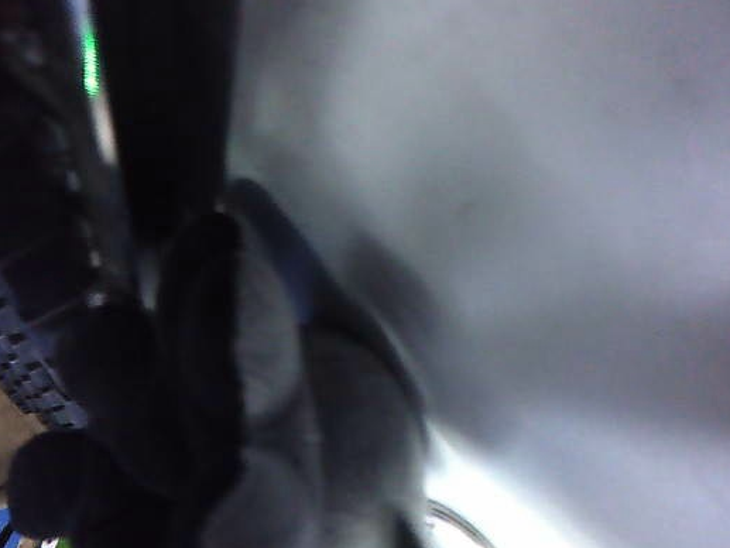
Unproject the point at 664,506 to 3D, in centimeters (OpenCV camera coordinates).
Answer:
(4.0, 3.1, 8.9)

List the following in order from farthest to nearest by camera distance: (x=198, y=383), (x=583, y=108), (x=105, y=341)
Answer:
(x=105, y=341)
(x=198, y=383)
(x=583, y=108)

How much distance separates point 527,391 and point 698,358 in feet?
0.094

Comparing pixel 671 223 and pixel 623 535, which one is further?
pixel 623 535

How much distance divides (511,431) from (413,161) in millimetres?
48

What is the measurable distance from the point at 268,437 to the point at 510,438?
0.043 m

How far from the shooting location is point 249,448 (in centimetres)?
8.0

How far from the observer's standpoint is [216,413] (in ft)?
0.266

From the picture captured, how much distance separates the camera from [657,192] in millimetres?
62

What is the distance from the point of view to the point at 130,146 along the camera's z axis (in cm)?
8.6

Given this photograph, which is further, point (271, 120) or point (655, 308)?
point (271, 120)

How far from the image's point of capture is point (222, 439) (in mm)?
81

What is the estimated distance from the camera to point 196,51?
0.296 ft

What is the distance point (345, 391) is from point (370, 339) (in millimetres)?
15

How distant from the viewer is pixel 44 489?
0.119 metres

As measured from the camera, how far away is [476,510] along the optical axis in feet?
0.427

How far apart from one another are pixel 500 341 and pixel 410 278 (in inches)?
0.64

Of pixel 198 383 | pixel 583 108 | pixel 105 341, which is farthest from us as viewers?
pixel 105 341

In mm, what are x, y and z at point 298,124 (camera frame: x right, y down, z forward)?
(-10, -22, 94)

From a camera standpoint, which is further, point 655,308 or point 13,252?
point 13,252

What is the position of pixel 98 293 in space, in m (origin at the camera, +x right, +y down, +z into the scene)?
(-0.050, 0.004, 0.119)

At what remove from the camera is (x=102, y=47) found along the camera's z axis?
7.0 cm
